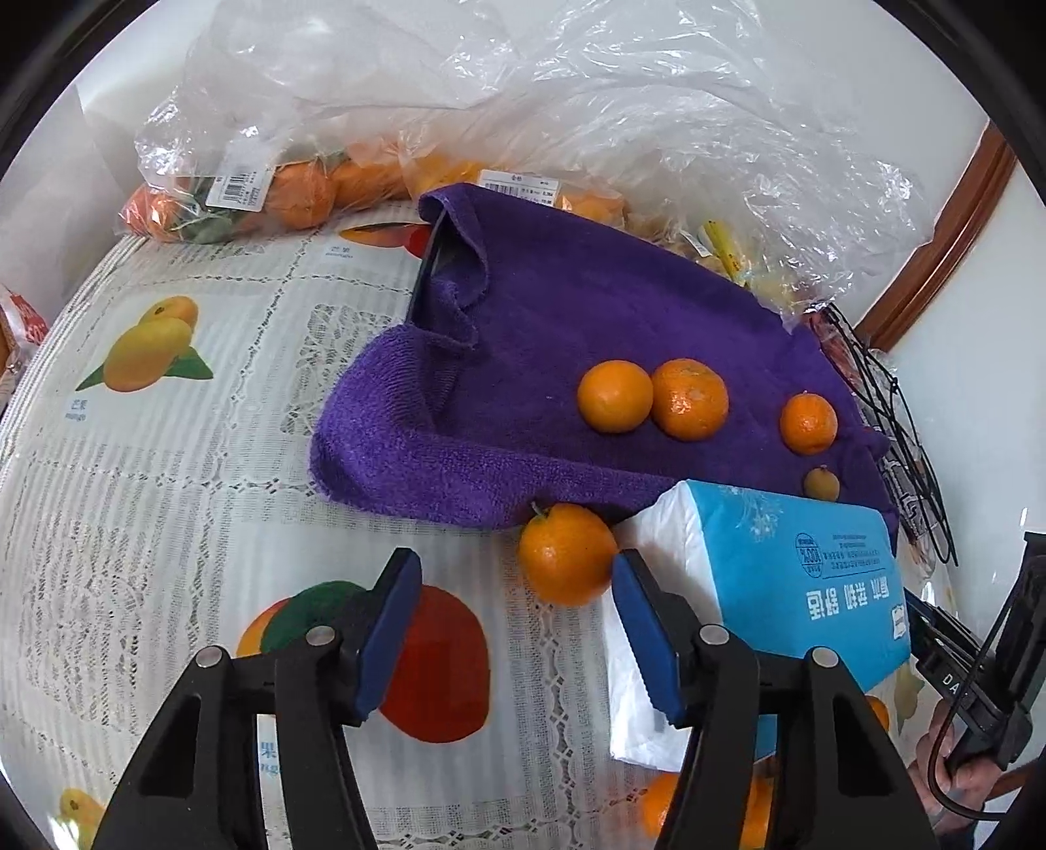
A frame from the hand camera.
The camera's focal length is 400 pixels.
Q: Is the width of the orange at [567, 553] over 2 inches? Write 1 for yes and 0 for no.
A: 0
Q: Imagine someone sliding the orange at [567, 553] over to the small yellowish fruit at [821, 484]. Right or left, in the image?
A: right
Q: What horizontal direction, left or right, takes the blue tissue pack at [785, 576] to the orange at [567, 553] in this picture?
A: left
